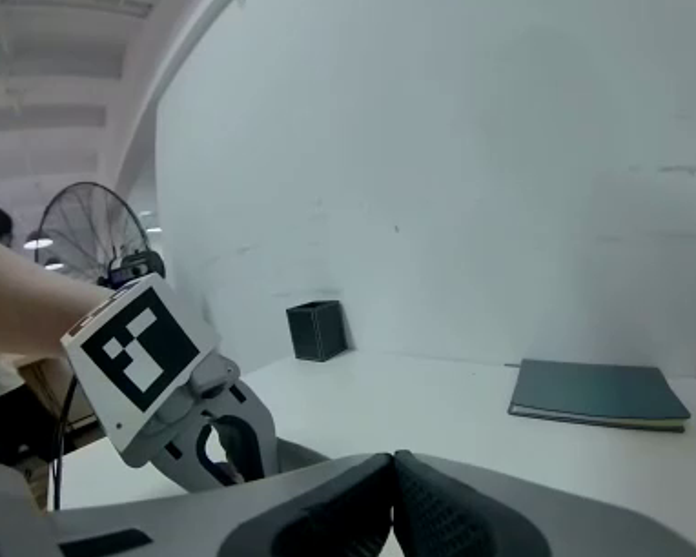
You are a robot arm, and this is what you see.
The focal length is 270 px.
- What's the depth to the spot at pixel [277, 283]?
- The camera is 851 mm from the spot at pixel [277, 283].
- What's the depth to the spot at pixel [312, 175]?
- The camera is 698 mm from the spot at pixel [312, 175].
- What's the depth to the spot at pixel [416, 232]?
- The camera is 525 mm from the spot at pixel [416, 232].
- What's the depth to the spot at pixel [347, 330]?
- The camera is 682 mm from the spot at pixel [347, 330].
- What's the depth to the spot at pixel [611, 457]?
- The camera is 164 mm from the spot at pixel [611, 457].
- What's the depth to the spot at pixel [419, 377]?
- The camera is 452 mm from the spot at pixel [419, 377].
